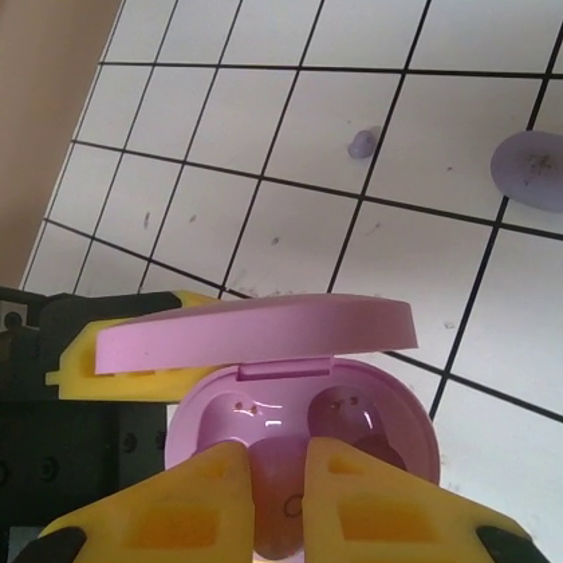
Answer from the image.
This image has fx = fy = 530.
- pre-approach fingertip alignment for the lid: Right by 0.1 cm / up by 3.1 cm
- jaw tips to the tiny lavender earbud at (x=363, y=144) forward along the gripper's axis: 32.6 cm
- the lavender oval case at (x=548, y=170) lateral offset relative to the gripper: Right by 15.6 cm
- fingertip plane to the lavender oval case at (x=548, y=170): 22.4 cm
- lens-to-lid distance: 7.7 cm
